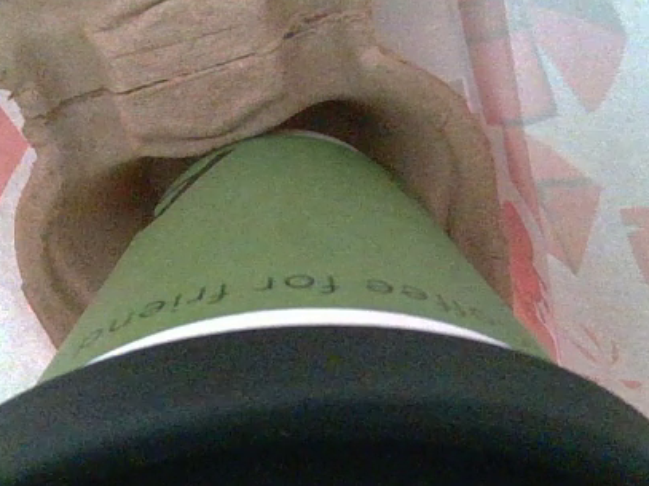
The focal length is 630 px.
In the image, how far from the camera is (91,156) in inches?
5.29

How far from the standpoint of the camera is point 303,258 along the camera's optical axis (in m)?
0.072

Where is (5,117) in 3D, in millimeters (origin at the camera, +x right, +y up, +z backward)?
(-78, 31, -153)

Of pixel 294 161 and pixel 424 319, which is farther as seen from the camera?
pixel 294 161

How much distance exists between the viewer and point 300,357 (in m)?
0.052

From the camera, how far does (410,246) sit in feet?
0.271

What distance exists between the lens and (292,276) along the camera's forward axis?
68mm

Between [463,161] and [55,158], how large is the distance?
9.1 centimetres

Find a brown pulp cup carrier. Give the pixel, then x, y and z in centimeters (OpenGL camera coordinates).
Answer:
(214, 40), at (-2.2, 3.9, -12.5)

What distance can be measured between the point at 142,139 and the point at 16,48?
0.030 m

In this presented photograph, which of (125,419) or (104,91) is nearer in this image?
(125,419)

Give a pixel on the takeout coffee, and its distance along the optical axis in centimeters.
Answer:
(294, 238), 7.8 centimeters

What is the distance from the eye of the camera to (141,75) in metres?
0.127

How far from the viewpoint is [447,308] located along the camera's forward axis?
6.7cm

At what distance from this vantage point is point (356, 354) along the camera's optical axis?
0.173ft

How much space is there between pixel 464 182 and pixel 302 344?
108 millimetres

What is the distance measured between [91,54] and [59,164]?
0.024 meters

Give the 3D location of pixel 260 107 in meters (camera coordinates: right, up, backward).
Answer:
(-0.013, 0.028, -0.133)

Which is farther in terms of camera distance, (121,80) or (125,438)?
(121,80)
